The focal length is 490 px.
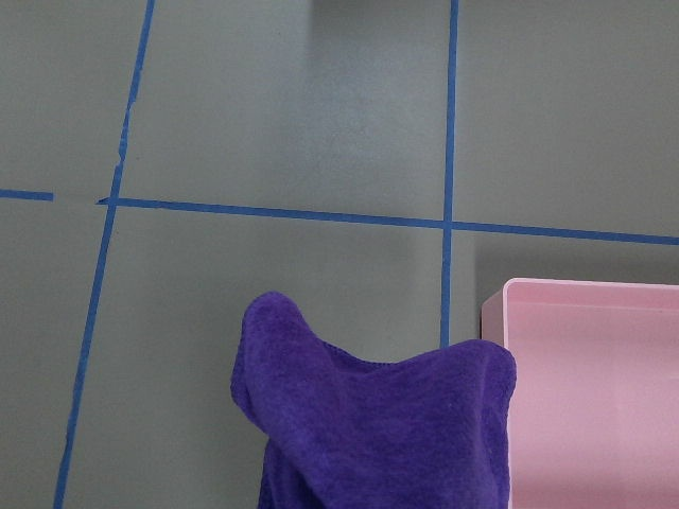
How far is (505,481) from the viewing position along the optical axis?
0.664 feet

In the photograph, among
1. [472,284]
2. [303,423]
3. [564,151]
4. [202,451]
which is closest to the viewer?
[303,423]

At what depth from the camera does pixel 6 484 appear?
516mm

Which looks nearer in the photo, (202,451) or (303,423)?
(303,423)

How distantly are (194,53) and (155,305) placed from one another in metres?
0.324

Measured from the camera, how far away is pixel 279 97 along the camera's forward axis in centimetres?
61.6

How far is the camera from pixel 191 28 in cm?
63.5

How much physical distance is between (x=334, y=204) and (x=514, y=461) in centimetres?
34.6

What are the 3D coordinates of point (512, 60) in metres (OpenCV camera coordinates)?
(0.222, -0.248, 0.633)

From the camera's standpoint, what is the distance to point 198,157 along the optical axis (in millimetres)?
598

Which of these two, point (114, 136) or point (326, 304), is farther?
point (114, 136)

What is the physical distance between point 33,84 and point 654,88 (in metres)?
0.789

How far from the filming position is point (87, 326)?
0.553 meters

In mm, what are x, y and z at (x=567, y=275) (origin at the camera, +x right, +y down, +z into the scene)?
(264, 26, 573)

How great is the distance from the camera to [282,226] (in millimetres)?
581

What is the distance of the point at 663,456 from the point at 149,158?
0.673m

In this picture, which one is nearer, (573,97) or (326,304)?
(326,304)

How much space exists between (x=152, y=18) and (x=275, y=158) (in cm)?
25.4

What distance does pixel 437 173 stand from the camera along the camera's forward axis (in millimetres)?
599

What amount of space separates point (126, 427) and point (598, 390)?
0.516 metres

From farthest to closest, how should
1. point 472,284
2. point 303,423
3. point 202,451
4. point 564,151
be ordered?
1. point 564,151
2. point 472,284
3. point 202,451
4. point 303,423

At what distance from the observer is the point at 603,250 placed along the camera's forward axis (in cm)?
58.0

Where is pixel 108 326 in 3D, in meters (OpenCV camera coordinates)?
(-0.262, 0.083, 0.553)
